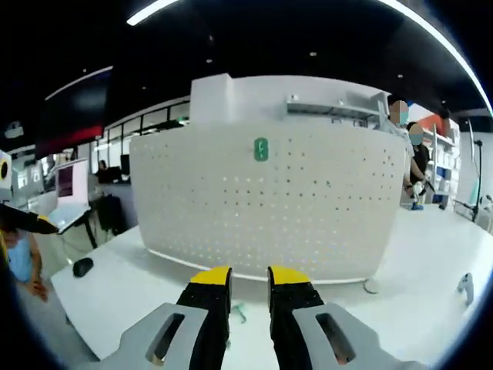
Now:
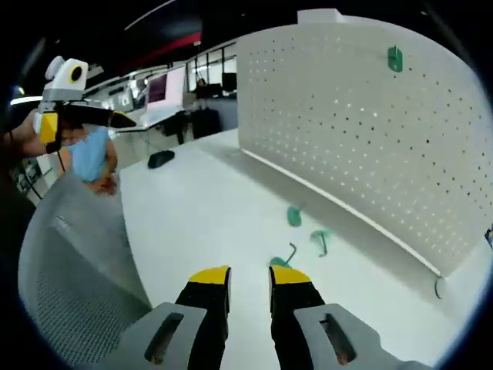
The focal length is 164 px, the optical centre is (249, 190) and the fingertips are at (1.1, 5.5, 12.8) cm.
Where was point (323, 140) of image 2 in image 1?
[215, 228]
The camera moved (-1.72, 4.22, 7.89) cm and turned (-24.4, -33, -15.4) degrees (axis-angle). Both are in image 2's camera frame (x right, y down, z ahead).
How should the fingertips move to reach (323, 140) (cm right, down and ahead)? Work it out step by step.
Match in image 1: (215, 228)
Lens distortion: too large to triangulate
Estimated depth ≈ 28.9 cm
Right of the camera ≈ 14.7 cm
Down from the camera ≈ -9.9 cm
From the fingertips = (right, down, depth) - fingertips = (14.7, -9.9, 28.9) - (1.1, 5.5, 12.8) = (13.6, -15.4, 16.1) cm
Would the fingertips close on that exact spot? no
